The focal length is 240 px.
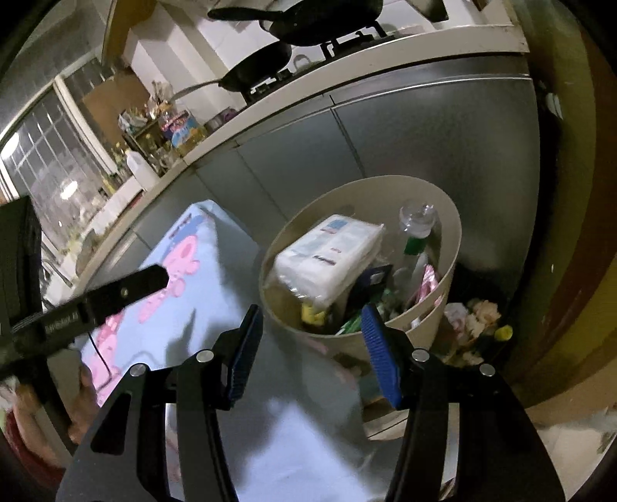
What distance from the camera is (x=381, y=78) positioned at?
0.972ft

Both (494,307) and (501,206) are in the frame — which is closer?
(501,206)

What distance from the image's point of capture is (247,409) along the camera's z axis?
137 millimetres

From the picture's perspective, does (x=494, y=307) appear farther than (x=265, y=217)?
No

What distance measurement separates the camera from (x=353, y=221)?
23.7 cm

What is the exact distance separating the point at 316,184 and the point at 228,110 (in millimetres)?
857

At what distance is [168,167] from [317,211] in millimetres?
1101

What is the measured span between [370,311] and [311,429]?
3.29 inches

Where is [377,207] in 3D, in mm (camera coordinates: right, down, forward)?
(89, -58, 300)

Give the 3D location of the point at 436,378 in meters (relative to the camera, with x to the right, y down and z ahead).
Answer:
(0.041, 0.041, 0.061)

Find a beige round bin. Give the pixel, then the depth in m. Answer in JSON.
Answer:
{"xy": [451, 224], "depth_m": 0.201}

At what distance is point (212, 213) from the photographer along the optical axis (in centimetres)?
47.1

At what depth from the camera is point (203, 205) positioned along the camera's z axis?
1.655 ft

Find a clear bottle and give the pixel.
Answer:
[418,228]

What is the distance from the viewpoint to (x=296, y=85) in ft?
1.224

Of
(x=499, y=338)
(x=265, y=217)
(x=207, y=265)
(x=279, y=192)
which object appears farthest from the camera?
(x=265, y=217)

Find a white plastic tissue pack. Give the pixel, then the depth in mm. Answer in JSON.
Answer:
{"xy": [328, 251], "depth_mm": 204}

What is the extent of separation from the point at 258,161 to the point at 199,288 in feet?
1.615

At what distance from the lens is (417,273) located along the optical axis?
0.809 ft

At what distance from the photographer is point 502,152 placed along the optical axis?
0.259m
